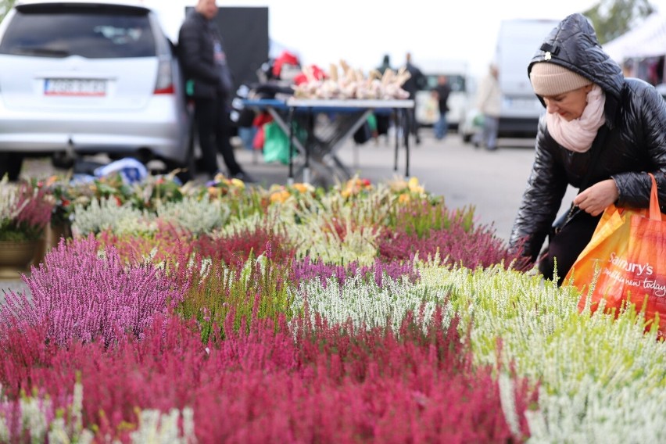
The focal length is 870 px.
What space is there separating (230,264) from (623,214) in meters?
1.67

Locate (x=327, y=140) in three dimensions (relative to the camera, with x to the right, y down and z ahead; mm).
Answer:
(-74, -1028, 10984)

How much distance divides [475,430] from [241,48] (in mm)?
15619

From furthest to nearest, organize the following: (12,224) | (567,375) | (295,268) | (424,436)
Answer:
(12,224) → (295,268) → (567,375) → (424,436)

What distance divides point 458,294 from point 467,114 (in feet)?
79.2

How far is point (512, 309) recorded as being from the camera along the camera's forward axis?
2.94 m

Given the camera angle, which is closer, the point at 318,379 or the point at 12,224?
the point at 318,379

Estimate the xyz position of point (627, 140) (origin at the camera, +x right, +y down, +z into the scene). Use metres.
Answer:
(1.32, -0.37, 3.92)

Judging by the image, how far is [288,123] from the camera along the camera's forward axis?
10.4 metres

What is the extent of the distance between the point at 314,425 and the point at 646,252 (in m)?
1.98

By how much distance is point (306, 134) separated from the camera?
9945 mm

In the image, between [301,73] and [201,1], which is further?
[301,73]

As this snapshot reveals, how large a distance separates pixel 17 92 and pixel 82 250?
5.31m

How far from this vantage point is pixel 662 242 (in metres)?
3.47

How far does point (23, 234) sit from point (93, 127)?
10.8ft

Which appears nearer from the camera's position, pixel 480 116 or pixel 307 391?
pixel 307 391

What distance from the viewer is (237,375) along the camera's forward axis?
7.64 ft

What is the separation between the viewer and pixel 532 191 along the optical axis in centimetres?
450

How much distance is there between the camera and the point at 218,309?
315 centimetres

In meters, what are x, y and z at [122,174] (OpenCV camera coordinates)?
(-1.78, -0.40, 7.37)

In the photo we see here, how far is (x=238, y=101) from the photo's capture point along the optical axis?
1467 centimetres

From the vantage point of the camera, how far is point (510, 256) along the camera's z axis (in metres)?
4.20

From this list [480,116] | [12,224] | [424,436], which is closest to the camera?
[424,436]
